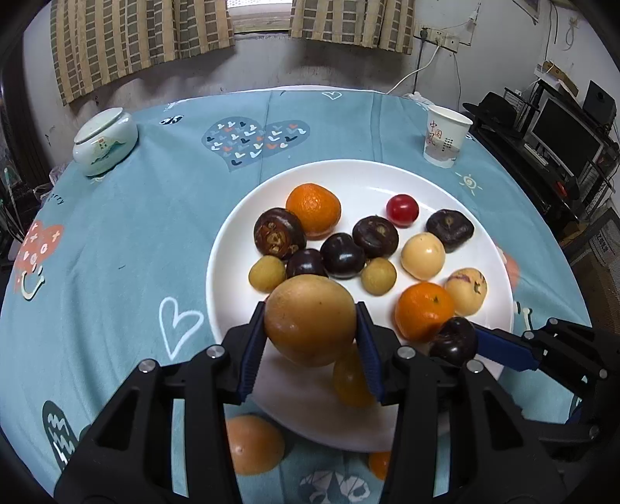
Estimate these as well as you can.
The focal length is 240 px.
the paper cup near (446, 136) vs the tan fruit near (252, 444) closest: the tan fruit
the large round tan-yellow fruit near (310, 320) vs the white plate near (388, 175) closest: the large round tan-yellow fruit
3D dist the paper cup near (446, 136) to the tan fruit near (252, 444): 15in
